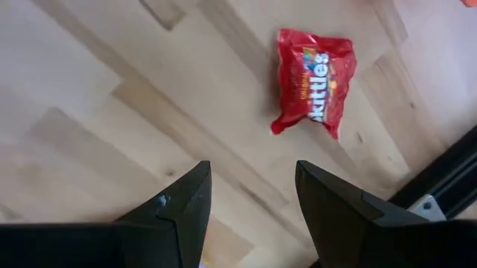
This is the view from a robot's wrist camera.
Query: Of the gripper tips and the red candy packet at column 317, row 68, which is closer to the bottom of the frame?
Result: the gripper tips
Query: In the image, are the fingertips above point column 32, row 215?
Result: yes
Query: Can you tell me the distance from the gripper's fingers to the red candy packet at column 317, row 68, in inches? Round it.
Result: 4 inches
